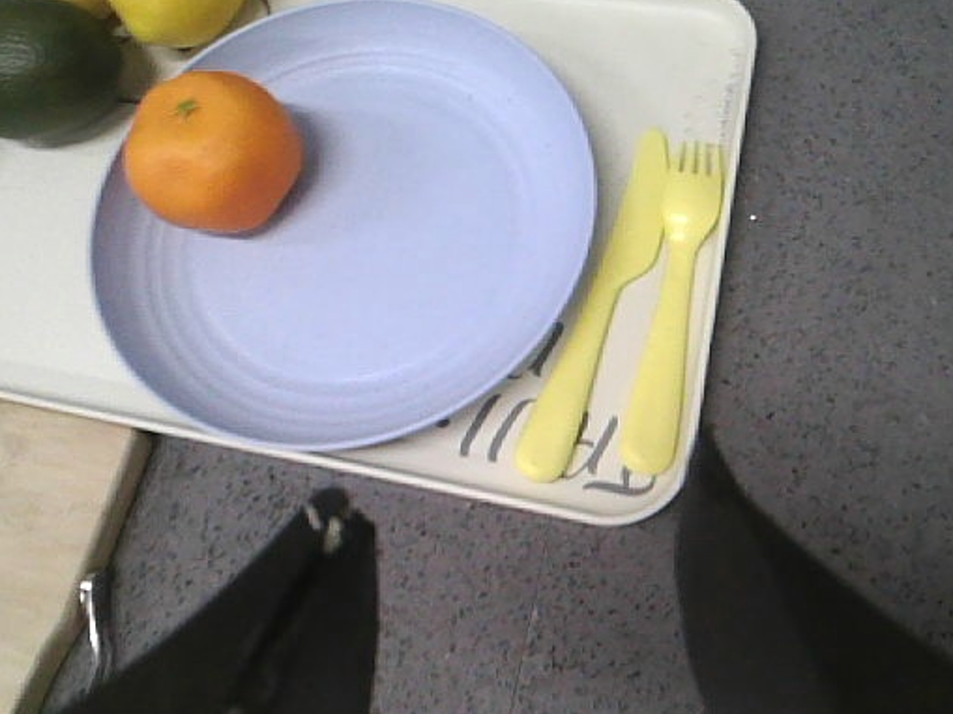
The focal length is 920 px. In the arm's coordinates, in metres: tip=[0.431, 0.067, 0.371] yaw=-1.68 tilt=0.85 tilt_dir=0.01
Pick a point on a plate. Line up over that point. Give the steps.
Plate: at (418, 263)
Where the gripper would land: (620, 701)
Gap right in the image: about -0.076 m
Gap up in the image: about 0.182 m
Image right, in the arm's axes = (cos(yaw), sin(yaw)) = (cos(-1.68), sin(-1.68)) = (-0.109, -0.994)
Image up, in the arm's axes = (-sin(yaw), cos(yaw)) = (0.994, -0.109)
Move = gap right * image right + gap up * image up = -0.076 * (-0.109, -0.994) + 0.182 * (0.994, -0.109) = (0.189, 0.056) m
Goal = tip + move = (0.431, 0.067) + (0.189, 0.056) = (0.620, 0.123) m
Distance to move = sqrt(0.189^2 + 0.056^2) = 0.197 m
Lined up to begin with (within 0.02 m)? 0.197 >= 0.02, so no
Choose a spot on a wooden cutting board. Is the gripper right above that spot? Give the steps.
Wooden cutting board: at (17, 488)
Where the gripper would land: (620, 701)
Gap right in the image: about -0.240 m
Gap up in the image: about 0.086 m
Image right, in the arm's axes = (cos(yaw), sin(yaw)) = (cos(-1.68), sin(-1.68)) = (-0.109, -0.994)
Image up, in the arm's axes = (-sin(yaw), cos(yaw)) = (0.994, -0.109)
Move = gap right * image right + gap up * image up = -0.240 * (-0.109, -0.994) + 0.086 * (0.994, -0.109) = (0.112, 0.229) m
Goal = tip + move = (0.431, 0.067) + (0.112, 0.229) = (0.543, 0.296) m
Distance to move = sqrt(0.112^2 + 0.229^2) = 0.255 m
Lined up (within 0.02 m)? 0.255 >= 0.02, so no
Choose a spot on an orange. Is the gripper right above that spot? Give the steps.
Orange: at (214, 148)
Where the gripper would land: (620, 701)
Gap right in the image: about -0.147 m
Gap up in the image: about 0.207 m
Image right, in the arm's axes = (cos(yaw), sin(yaw)) = (cos(-1.68), sin(-1.68)) = (-0.109, -0.994)
Image up, in the arm's axes = (-sin(yaw), cos(yaw)) = (0.994, -0.109)
Move = gap right * image right + gap up * image up = -0.147 * (-0.109, -0.994) + 0.207 * (0.994, -0.109) = (0.222, 0.124) m
Goal = tip + move = (0.431, 0.067) + (0.222, 0.124) = (0.653, 0.191) m
Distance to move = sqrt(0.222^2 + 0.124^2) = 0.254 m
Lined up (within 0.02 m)? 0.254 >= 0.02, so no
